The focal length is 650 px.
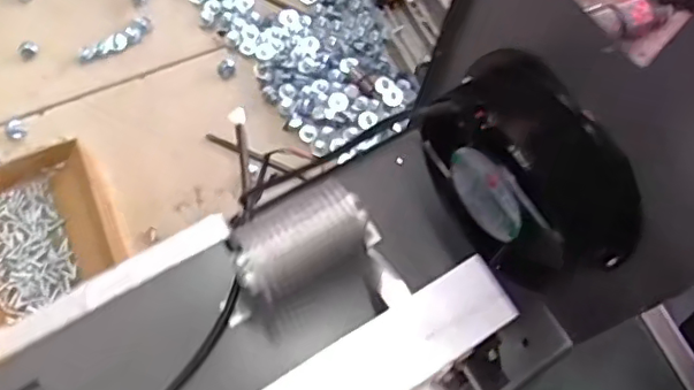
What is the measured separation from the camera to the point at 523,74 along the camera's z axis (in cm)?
42.5

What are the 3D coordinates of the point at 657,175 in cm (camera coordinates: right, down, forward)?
(24.2, -1.7, 50.9)

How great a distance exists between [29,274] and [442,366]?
441mm

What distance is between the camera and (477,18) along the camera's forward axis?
45.9 centimetres

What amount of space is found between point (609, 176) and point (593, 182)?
0.034ft

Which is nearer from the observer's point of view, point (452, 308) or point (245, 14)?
point (452, 308)

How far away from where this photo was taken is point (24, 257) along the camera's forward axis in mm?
656

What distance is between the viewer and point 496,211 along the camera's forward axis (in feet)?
1.486

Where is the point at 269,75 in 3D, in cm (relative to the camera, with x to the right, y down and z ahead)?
(-8.9, -14.0, 73.6)

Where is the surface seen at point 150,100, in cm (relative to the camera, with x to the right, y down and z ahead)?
(-22.7, -11.1, 74.3)

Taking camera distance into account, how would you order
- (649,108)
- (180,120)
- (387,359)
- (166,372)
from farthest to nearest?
(180,120) > (166,372) > (649,108) > (387,359)

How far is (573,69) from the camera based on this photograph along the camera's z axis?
47.8 centimetres

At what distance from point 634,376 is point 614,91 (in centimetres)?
24.0

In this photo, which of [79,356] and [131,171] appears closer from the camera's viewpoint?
[79,356]

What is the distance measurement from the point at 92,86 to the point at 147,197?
0.163 m

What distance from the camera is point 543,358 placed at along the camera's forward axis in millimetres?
553

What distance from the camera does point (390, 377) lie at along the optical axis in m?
0.410

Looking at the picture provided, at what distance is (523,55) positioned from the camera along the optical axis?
0.425 meters

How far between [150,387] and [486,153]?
31.7 cm

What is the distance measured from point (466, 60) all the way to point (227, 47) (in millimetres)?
360

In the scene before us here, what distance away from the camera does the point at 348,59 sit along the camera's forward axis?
2.437ft

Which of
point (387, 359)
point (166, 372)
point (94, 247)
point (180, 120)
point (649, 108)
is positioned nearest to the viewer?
point (387, 359)

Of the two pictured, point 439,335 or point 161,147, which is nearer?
point 439,335
